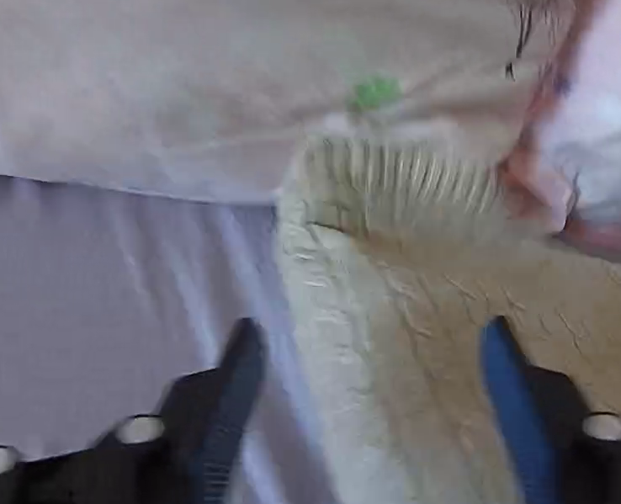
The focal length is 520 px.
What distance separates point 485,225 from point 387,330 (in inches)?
4.71

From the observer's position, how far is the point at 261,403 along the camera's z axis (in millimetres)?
181

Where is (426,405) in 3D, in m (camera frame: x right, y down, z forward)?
(0.034, 0.047, 0.151)

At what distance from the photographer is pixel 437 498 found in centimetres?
13.1

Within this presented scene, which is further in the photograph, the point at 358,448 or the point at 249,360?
the point at 358,448

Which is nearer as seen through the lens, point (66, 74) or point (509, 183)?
point (66, 74)

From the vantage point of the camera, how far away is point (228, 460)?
92 mm

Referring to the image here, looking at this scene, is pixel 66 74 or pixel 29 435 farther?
pixel 66 74

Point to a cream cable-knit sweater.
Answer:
(420, 411)

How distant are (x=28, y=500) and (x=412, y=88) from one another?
205mm

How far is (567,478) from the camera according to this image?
2.78 inches

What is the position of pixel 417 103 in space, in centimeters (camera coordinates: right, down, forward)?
(4.7, -6.6, 22.0)

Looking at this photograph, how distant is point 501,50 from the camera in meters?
0.229

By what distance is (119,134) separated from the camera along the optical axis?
183 mm

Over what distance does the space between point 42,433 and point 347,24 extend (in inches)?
7.10

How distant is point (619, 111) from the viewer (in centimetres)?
27.6

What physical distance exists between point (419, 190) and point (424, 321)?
8.1 cm

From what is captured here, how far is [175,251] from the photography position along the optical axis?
0.207 m
